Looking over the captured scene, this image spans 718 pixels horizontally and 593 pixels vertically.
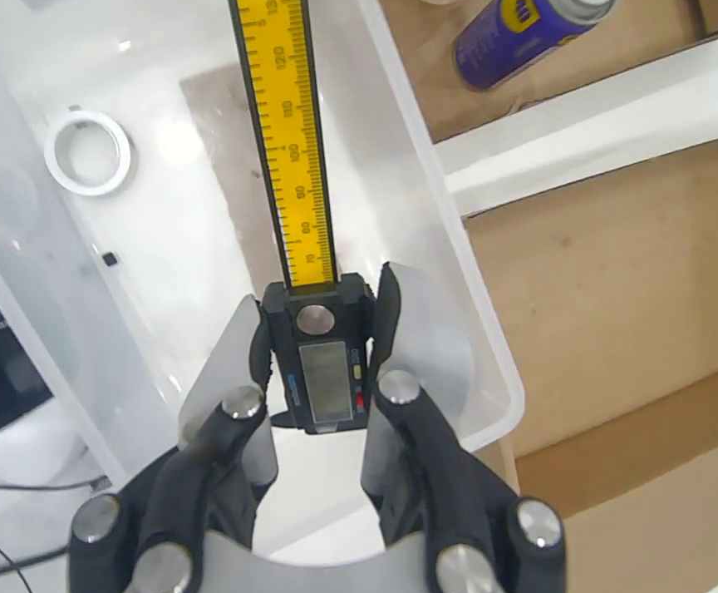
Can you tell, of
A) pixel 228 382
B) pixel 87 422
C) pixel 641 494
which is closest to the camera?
pixel 228 382

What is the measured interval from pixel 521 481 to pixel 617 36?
339mm

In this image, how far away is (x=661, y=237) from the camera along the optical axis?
33.5cm

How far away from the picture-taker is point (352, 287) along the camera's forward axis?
0.404 ft

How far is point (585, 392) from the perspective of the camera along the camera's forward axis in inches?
13.32

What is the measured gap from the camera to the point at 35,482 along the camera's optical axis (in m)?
0.598

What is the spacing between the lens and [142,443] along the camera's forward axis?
0.208 metres

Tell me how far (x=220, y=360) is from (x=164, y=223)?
17.8cm

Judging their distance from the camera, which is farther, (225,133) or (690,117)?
(690,117)

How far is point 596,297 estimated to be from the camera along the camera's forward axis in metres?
0.328

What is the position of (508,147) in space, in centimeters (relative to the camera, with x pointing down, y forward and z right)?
(-10.6, 29.4, 10.7)

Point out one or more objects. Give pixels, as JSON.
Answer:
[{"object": "clear plastic bin", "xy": [431, 167]}]

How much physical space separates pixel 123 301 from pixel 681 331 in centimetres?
44.3

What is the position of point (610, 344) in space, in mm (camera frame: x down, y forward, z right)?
(40, 338, 205)

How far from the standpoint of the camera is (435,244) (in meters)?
0.208

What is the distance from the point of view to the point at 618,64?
303 mm

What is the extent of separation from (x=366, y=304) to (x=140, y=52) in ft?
0.740

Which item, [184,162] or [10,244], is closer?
[10,244]
